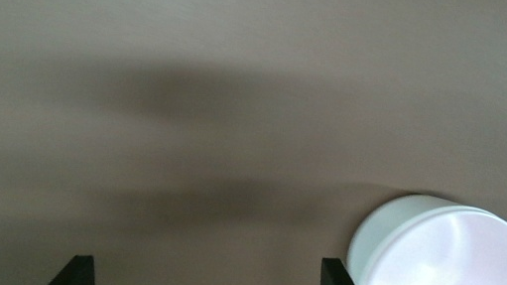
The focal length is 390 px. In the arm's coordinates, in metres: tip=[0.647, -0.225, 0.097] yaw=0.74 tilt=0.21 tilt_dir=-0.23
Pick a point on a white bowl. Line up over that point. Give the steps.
White bowl: pixel (439, 259)
Going straight down, the gripper lands at: (199, 171)
Offset right in the picture ≈ 0.181 m
Offset up in the picture ≈ -0.083 m
Picture right, in the arm's axes = (cos(yaw), sin(yaw)) = (cos(0.74), sin(0.74)) = (0.738, 0.674)
Picture up, in the arm's axes = (-sin(yaw), cos(yaw)) = (-0.674, 0.738)
Move = offset right × picture right + offset up × picture up = 0.181 × (0.738, 0.674) + (-0.083) × (-0.674, 0.738) = (0.190, 0.061) m
New position = tip + move = (0.647, -0.225) + (0.190, 0.061) = (0.837, -0.164) m
Length of the move = √(0.190² + 0.061²) = 0.200 m
Lined up to begin with (within 0.02 m)? 0.200 ≥ 0.02, so no
